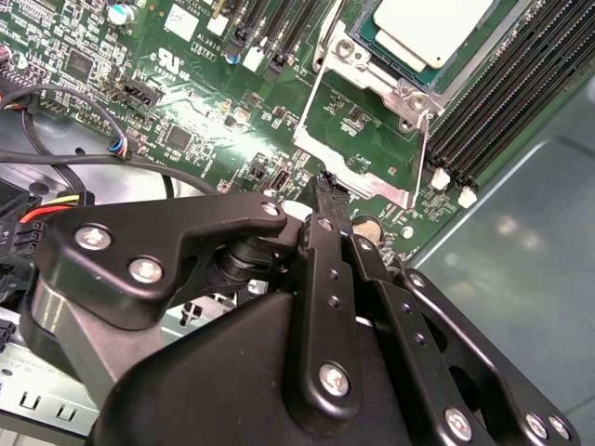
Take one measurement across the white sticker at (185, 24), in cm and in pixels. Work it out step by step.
Physical size ≈ 1.3 cm
Opposite edges: (169, 15), (194, 30)
Size in pixels = sqrt((194 - 169)^2 + (30 - 15)^2) = 29 px
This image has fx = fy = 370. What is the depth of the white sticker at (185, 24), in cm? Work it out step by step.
Depth = focal length * physical size / size in pixels = 370 * 1.3 / 29 = 16.6 cm
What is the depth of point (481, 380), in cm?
9.6
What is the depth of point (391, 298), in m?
0.097
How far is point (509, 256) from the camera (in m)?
0.180
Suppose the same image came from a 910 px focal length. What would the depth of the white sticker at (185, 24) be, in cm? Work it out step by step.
Depth = focal length * physical size / size in pixels = 910 * 1.3 / 29 = 40.8 cm
